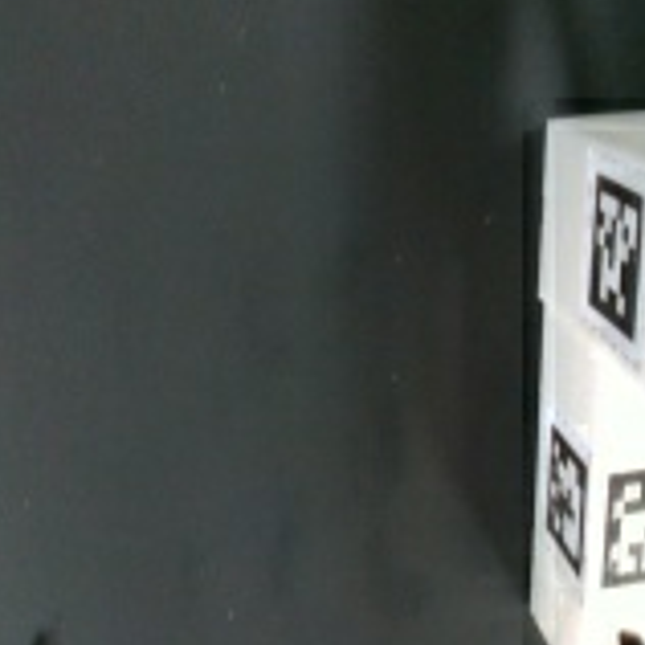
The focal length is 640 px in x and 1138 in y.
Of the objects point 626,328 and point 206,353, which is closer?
point 626,328

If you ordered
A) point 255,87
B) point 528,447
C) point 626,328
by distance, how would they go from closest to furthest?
point 626,328
point 255,87
point 528,447

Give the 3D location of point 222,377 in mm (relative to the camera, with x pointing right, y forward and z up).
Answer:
(-30, 191, -9)

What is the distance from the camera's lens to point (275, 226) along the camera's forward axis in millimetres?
186

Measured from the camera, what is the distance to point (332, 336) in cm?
19.4

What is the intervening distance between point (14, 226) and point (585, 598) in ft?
0.555

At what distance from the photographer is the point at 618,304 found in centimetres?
16.3

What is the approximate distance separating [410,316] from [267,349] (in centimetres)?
4.4

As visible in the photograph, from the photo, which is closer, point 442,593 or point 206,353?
point 206,353

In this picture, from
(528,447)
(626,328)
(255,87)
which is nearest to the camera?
(626,328)

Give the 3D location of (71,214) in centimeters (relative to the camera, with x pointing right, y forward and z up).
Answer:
(-7.0, 17.7, 1.7)

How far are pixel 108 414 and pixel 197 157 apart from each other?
0.050m

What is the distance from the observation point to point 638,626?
0.186 m

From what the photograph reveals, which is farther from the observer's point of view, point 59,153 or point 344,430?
point 344,430

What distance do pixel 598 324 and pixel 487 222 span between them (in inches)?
1.46

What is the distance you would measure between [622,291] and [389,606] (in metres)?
0.091

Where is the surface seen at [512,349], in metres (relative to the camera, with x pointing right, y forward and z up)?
(0.059, 0.203, -0.005)

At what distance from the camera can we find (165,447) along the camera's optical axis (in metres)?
0.191

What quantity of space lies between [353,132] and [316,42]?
1.8 centimetres

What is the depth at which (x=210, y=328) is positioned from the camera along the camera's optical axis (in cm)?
18.8

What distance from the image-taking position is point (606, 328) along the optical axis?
6.64 inches

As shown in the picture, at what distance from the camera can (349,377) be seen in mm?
197

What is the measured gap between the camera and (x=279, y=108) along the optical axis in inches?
7.15
